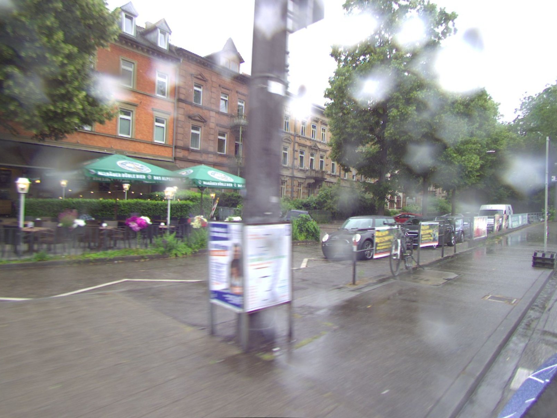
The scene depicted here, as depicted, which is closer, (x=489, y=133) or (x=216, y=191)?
(x=216, y=191)

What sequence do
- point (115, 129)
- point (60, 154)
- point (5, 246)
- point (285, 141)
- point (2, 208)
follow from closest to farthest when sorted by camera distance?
1. point (5, 246)
2. point (2, 208)
3. point (60, 154)
4. point (115, 129)
5. point (285, 141)

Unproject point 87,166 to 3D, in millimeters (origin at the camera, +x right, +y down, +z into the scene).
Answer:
(-6035, -1283, 10604)

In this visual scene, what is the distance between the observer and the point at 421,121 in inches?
880

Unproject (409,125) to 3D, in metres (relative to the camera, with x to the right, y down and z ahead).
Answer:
(8.29, -5.10, 22.22)

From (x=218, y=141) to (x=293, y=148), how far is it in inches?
335

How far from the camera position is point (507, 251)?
10699 mm

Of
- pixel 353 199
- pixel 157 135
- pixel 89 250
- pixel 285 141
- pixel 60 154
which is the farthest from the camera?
pixel 285 141

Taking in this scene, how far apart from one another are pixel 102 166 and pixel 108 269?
3.90 meters

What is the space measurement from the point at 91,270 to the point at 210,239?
5.97 m

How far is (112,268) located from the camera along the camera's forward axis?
9046mm

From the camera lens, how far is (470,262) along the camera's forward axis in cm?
864

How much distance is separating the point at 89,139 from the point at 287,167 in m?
20.9

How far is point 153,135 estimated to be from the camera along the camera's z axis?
84.4ft

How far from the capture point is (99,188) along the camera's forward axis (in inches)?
902

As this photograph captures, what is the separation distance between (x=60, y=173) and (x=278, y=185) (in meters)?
26.6

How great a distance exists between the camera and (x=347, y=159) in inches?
1062

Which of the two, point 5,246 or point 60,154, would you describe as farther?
point 60,154

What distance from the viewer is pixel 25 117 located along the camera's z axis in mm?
10954

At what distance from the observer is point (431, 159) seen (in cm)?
2324

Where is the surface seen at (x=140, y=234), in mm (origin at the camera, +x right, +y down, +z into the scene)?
(-5130, 918, 12608)

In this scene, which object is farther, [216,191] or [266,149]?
[266,149]

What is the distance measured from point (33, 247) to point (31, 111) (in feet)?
14.3
